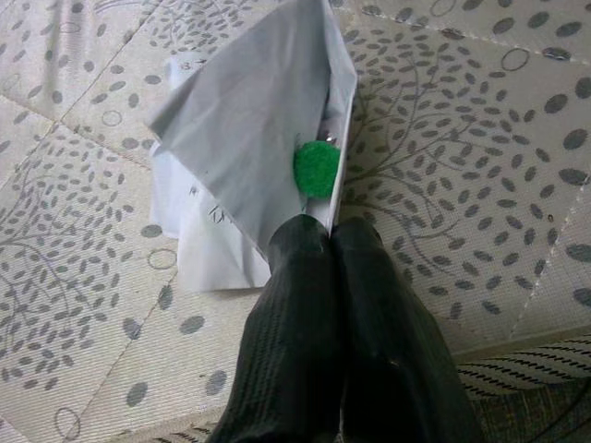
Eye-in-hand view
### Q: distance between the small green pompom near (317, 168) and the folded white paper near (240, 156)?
1.1 inches

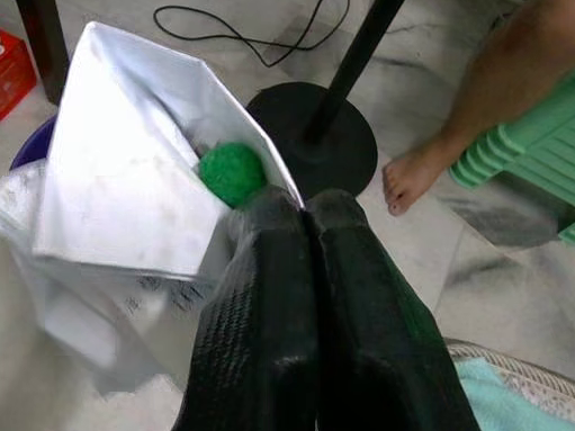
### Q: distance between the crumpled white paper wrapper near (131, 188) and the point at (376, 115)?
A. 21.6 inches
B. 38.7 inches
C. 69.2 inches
B.

